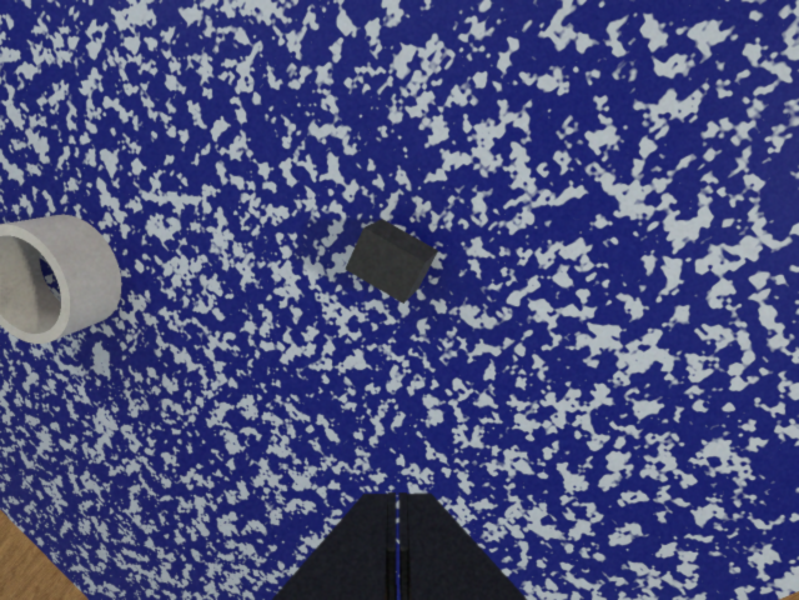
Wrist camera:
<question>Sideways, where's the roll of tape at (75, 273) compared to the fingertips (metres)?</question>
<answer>Left by 0.234 metres.</answer>
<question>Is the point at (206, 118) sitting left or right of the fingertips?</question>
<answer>Left.</answer>
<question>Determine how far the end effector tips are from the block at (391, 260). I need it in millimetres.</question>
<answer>207 millimetres.</answer>
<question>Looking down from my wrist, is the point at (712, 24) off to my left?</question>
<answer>No.</answer>
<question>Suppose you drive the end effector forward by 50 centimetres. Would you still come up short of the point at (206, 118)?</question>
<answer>No.</answer>
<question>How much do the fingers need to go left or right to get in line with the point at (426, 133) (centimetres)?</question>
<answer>Right by 1.9 centimetres.</answer>
